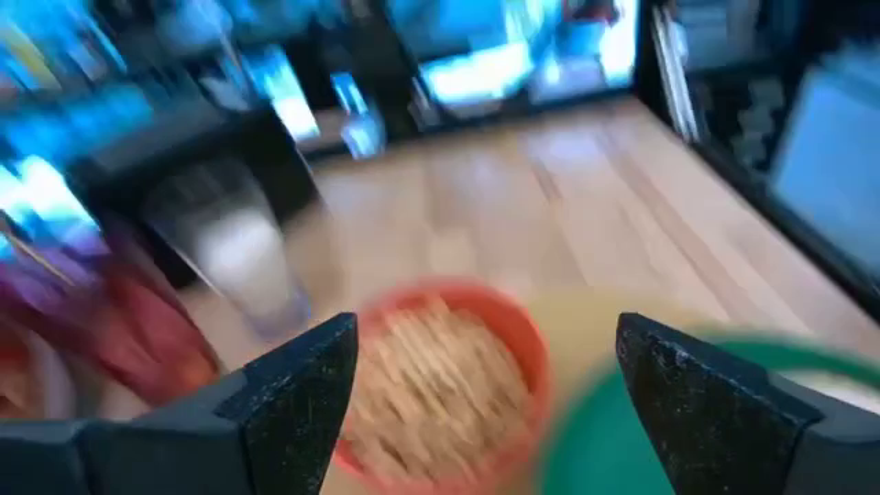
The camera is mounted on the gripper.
[request] If the image were cropped to keep only x >= width / 2, would the part of the green plate at <600, 459> be cut out?
[reply] No
[request] If you covered the right half of this photo with your hand, would most of the green plate at <600, 459> still be visible?
[reply] No
